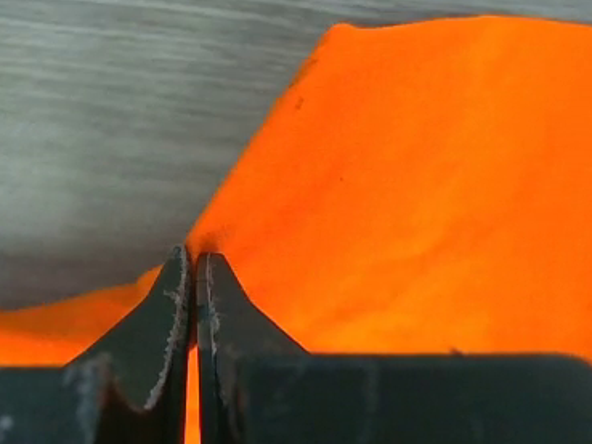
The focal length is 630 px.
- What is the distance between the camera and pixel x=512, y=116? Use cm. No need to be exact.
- 20 centimeters
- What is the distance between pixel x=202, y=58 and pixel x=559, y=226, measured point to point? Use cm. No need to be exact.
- 12 centimeters
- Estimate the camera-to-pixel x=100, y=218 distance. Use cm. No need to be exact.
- 20 centimeters
